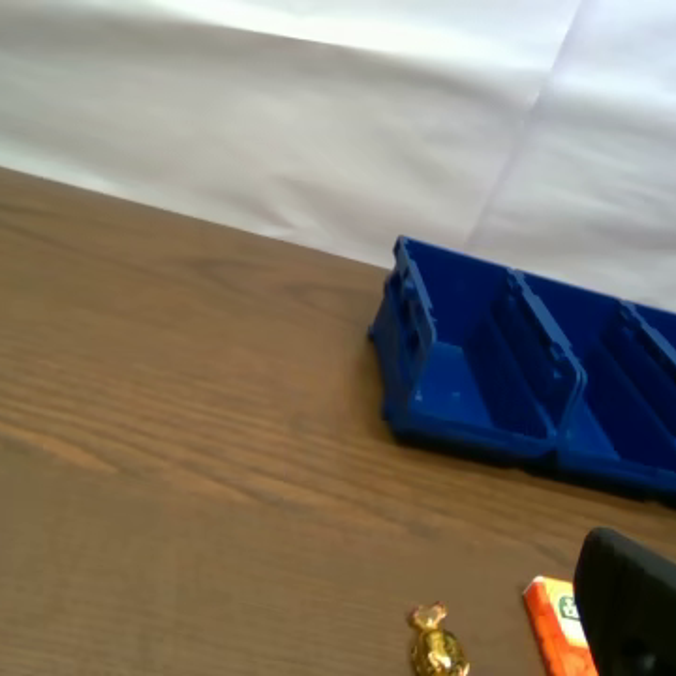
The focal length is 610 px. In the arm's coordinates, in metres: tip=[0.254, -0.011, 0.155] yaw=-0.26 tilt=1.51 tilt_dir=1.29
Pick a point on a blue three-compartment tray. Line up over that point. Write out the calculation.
Blue three-compartment tray: at (581, 384)
Spot straight below the gripper: below the image
Gap right in the image ≈ 0.200 m
Gap up in the image ≈ 0.245 m
Image right, in the arm's axes = (cos(yaw), sin(yaw)) = (cos(-0.26), sin(-0.26)) = (0.966, -0.257)
Image up, in the arm's axes = (-sin(yaw), cos(yaw)) = (0.257, 0.966)
Move = gap right × image right + gap up × image up = 0.200 × (0.966, -0.257) + 0.245 × (0.257, 0.966) = (0.256, 0.185) m
Target = tip + move = (0.254, -0.011) + (0.256, 0.185) = (0.510, 0.174) m
Length of the move = √(0.256² + 0.185²) = 0.316 m
Already lined up (within 0.02 m)? 0.316 ≥ 0.02, so no
